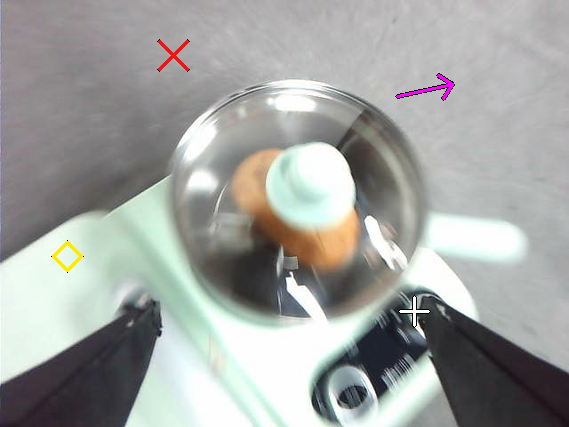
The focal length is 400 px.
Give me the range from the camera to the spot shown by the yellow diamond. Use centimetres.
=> It's roughly 26.5 centimetres from the lens.
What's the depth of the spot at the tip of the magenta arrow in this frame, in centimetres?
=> 47.1 centimetres or so.
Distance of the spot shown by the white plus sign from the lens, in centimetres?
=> Close to 31.0 centimetres.
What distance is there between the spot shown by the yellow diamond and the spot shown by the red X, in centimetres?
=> About 25.0 centimetres apart.
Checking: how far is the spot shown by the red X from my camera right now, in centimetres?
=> That's 42.2 centimetres.
